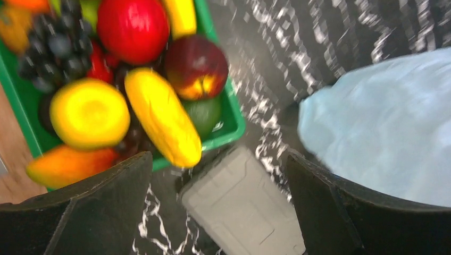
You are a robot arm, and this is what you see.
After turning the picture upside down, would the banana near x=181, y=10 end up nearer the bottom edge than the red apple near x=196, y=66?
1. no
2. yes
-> 2
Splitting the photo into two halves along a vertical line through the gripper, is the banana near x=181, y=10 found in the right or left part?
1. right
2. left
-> 2
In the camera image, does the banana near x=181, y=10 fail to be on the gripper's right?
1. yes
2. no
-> 1
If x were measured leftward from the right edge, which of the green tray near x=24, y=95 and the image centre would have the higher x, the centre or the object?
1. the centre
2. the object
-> 2
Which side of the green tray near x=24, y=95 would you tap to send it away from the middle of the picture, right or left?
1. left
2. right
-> 2
